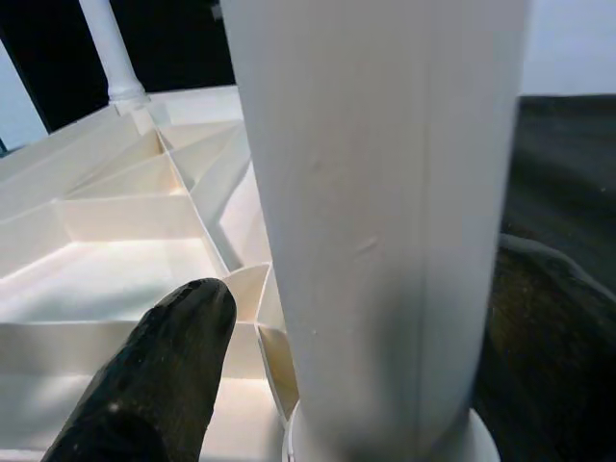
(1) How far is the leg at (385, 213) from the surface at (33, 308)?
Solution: It's about 21.9 cm.
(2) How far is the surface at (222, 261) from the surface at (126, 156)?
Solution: It's about 20.3 cm.
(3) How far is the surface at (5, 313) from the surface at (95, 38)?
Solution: It's about 40.5 cm.
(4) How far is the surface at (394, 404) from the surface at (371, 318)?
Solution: It's about 1.8 cm.
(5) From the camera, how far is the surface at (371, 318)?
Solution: Maybe 5.6 cm.
